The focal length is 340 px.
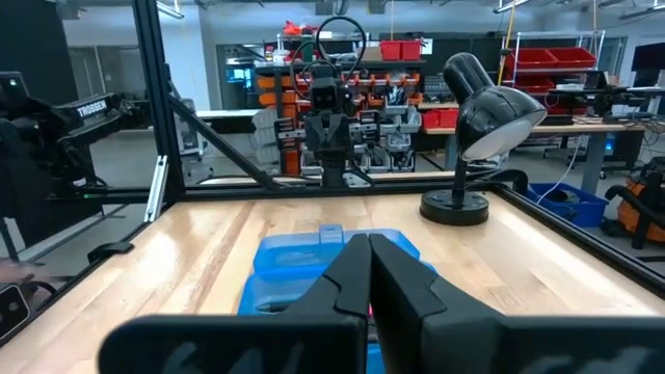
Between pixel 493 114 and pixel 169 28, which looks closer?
pixel 493 114

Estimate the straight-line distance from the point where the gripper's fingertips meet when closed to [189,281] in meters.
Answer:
0.40

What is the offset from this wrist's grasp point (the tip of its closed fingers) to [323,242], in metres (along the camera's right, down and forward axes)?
(-0.026, 0.061, 0.389)

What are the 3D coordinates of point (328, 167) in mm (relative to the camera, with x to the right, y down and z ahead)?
(-12, -47, 752)

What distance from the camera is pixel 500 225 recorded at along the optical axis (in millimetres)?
583

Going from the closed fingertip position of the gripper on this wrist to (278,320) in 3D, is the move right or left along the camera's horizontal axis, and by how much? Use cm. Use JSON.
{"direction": "left", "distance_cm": 1.6}

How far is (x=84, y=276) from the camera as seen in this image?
0.45 m

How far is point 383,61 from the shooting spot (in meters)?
2.13

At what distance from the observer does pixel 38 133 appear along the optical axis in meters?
0.66

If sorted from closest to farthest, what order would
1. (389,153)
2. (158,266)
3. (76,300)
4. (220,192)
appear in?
(76,300) → (158,266) → (220,192) → (389,153)

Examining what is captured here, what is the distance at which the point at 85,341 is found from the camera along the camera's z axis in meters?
0.34

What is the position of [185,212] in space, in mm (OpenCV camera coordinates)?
(-300, 47, 677)

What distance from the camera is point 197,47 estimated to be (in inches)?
173.61

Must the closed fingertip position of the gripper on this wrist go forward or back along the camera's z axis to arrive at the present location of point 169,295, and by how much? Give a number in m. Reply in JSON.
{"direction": "forward", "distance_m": 0.301}

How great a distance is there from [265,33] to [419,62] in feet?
9.98

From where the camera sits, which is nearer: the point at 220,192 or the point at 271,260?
the point at 271,260

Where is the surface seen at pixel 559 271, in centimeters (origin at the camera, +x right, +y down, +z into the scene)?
(29.9, 11.0, 44.3)

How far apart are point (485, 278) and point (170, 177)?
0.63m

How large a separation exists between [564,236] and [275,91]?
2.24m

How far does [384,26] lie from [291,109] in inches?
110.09

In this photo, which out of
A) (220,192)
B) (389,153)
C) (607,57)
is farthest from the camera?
(607,57)

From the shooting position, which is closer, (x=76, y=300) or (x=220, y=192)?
(x=76, y=300)

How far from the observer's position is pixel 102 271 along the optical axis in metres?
0.47

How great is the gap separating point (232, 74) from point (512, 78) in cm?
341.1

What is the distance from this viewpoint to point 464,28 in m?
4.54

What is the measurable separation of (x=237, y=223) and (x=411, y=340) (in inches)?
23.10

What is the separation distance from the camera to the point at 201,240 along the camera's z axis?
21.75 inches
